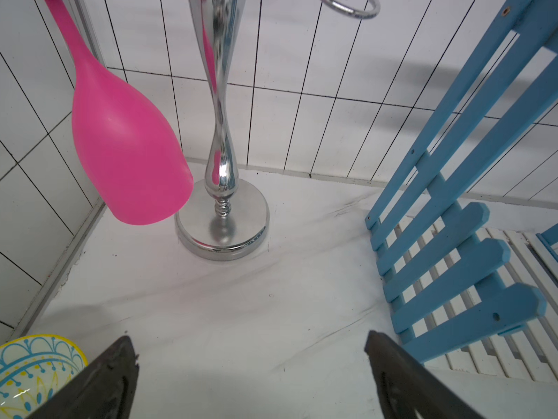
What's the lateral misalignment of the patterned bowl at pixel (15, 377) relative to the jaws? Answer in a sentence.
The side offset from the fingertips to the patterned bowl at pixel (15, 377) works out to 21.2 cm left.
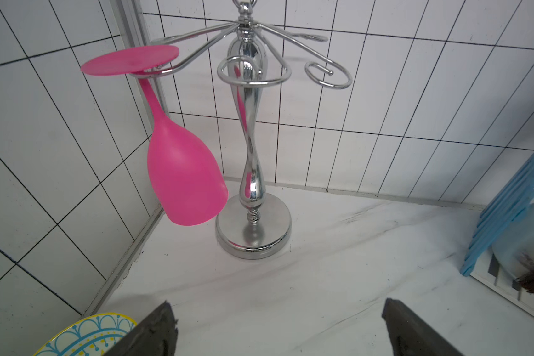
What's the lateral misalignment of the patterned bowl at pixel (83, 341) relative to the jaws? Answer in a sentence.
The side offset from the fingertips to the patterned bowl at pixel (83, 341) works out to 21.8 cm left.
